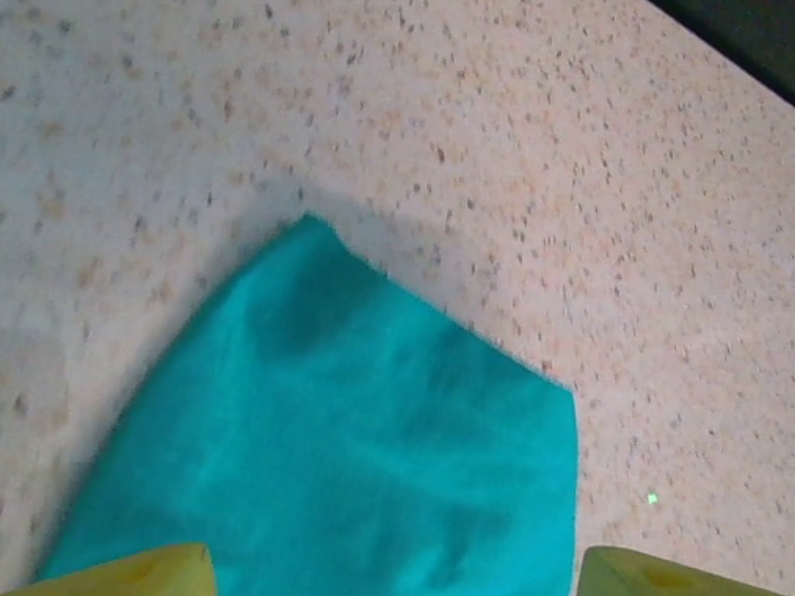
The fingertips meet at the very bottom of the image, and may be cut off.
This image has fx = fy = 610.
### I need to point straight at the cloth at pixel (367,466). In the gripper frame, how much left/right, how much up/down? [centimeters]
0.8 cm left, 2.8 cm down

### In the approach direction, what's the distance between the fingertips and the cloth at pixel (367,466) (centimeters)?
Approx. 6.3 cm

